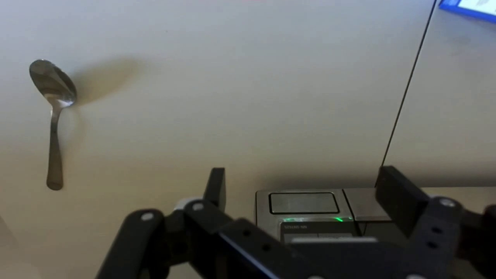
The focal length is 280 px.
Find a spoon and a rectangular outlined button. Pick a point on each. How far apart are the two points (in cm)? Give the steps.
Spoon: pixel (54, 128), depth ≈ 28.7 cm
Rectangular outlined button: pixel (303, 204), depth ≈ 27.6 cm
Gap across the image ≈ 26.0 cm
Depth gap = 28.7 - 27.6 = 1.1 cm
Distance = sqrt(gap across the image^2 + depth gap^2) = sqrt(26.0^2 + 1.1^2) = 26.0 cm
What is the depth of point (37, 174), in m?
0.323
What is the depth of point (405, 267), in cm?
7.4
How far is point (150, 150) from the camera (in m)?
0.299
